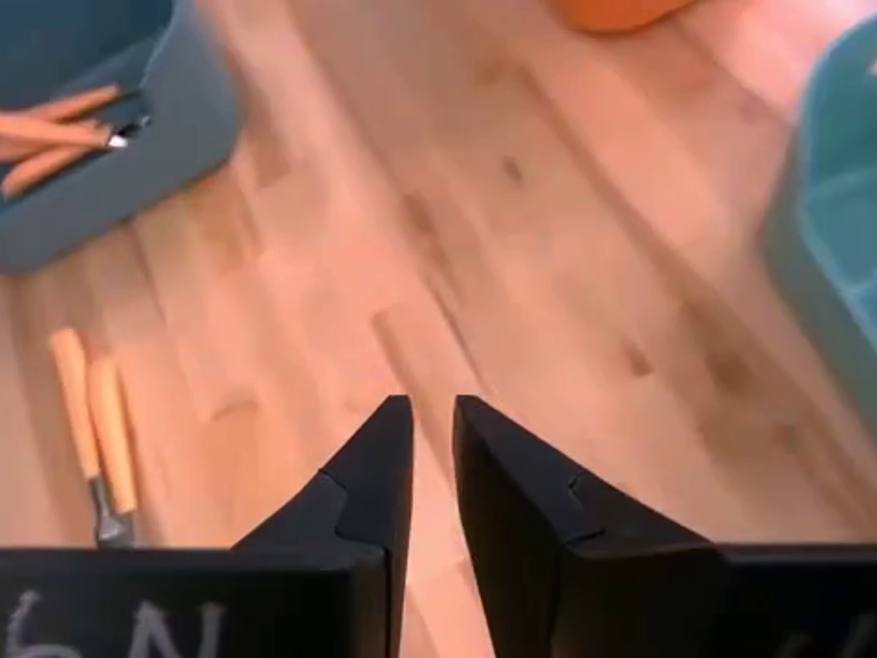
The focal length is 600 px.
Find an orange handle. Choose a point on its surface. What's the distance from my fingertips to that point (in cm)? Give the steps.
Where the fingertips would meet: pixel (444, 425), depth ≈ 10.9 cm
Orange handle: pixel (108, 412), depth ≈ 39.8 cm
Forward = object depth - fingertip depth = 39.8 - 10.9 = 28.9 cm
Right of the fingertips ≈ -19.8 cm
Down from the fingertips ≈ 4.1 cm
Straight-line distance = √(forward² + right² + down²) = √(28.9² + (-19.8)² + 4.1²) = 35.3 cm
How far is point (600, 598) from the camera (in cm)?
5.4
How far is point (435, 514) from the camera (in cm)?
33.5
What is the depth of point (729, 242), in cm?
33.7
